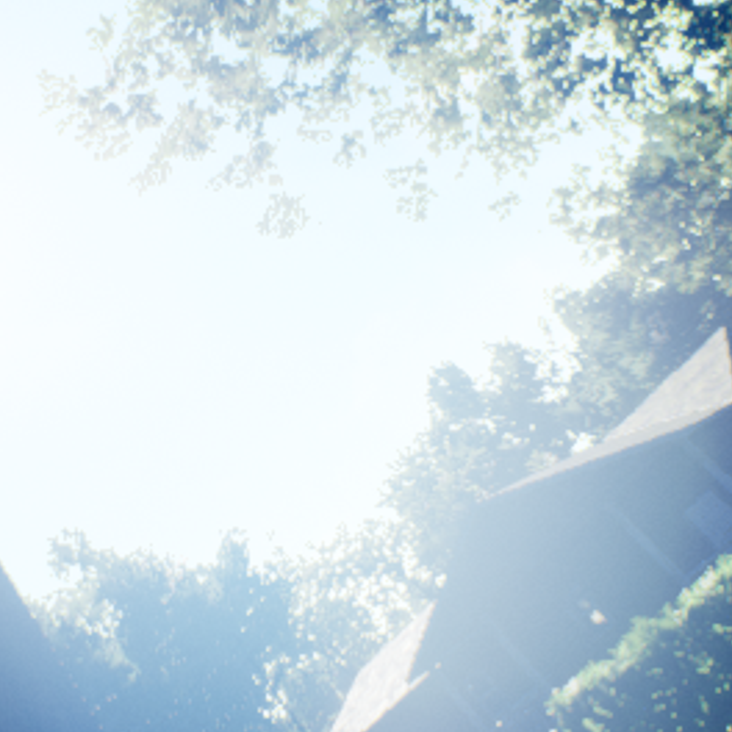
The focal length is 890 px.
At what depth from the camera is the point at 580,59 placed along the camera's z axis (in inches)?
853

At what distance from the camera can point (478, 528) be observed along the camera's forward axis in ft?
84.6

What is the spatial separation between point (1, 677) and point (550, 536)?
79.4 ft

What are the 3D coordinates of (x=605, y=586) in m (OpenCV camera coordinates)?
(7.13, 6.93, 29.33)

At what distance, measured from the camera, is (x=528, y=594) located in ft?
101

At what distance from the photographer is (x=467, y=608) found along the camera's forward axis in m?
26.2

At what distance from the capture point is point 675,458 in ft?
91.6

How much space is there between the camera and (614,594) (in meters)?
29.2

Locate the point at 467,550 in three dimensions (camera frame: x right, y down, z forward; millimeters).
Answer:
(2603, 5273, 26021)

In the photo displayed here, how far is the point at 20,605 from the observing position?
5.18ft

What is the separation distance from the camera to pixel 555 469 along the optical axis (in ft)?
83.4

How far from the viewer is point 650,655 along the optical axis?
14.6 m

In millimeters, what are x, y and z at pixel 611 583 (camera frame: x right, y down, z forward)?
(7272, 6812, 29250)
